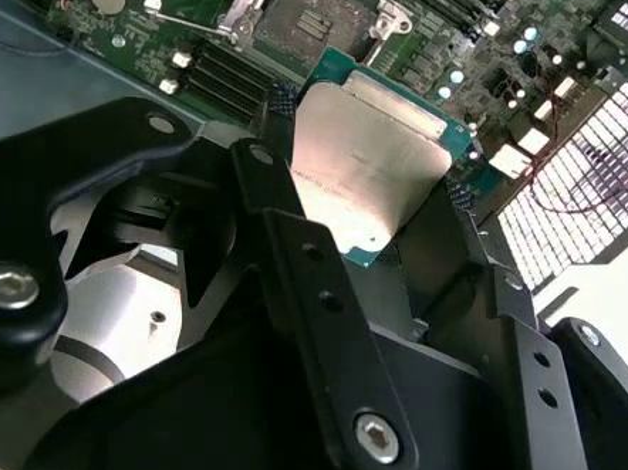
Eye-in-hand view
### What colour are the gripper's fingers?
The gripper's fingers are black.

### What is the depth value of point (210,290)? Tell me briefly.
Maybe 9.8 cm.

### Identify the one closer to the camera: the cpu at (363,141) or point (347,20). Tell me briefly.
Looks like the cpu at (363,141).

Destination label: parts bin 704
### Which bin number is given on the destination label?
Bin 704

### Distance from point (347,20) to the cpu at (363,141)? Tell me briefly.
Around 21.9 cm, point to point.

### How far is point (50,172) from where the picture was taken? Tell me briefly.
The depth is 8.1 cm.

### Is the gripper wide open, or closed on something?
Closed on something

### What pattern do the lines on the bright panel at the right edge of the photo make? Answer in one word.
Grid

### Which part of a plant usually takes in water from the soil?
The roots

